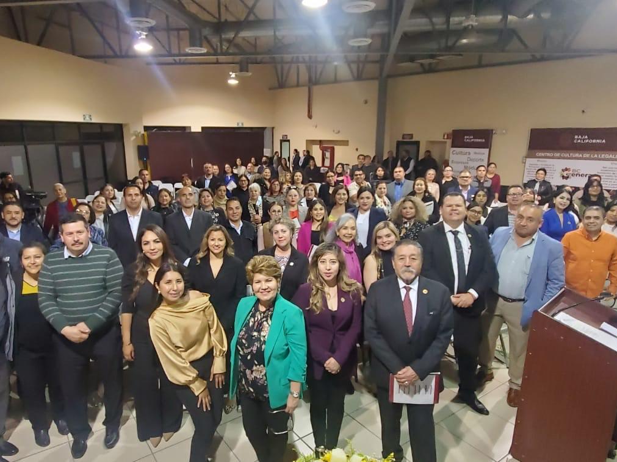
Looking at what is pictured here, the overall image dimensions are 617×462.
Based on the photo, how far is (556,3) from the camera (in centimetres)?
796

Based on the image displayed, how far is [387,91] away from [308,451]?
39.1 ft

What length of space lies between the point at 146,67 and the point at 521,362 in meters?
11.6

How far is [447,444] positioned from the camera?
3017 millimetres

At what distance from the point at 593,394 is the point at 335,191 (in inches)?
127

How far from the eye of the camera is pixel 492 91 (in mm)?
10711

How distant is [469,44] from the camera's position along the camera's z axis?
8.81m

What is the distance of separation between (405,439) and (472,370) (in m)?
0.86

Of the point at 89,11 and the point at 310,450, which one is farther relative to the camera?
the point at 89,11

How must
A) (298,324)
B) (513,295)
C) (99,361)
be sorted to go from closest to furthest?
(298,324)
(99,361)
(513,295)

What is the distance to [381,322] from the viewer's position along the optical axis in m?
2.47

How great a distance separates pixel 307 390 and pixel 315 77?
42.9 ft

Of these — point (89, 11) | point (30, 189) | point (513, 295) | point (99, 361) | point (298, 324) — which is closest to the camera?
point (298, 324)

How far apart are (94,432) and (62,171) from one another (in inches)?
308

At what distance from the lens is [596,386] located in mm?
2263

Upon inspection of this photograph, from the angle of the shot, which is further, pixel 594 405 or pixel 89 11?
pixel 89 11

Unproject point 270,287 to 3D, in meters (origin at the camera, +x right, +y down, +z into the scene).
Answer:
(-0.24, 0.33, 2.18)

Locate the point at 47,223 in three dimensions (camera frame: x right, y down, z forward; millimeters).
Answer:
(-3555, -95, 4736)

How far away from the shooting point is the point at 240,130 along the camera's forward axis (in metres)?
14.3

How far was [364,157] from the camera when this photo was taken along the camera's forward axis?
1127 cm

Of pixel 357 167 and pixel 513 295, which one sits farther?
pixel 357 167

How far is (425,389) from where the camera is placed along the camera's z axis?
7.91 feet

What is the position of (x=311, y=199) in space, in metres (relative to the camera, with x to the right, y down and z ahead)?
(0.01, -0.47, 5.58)
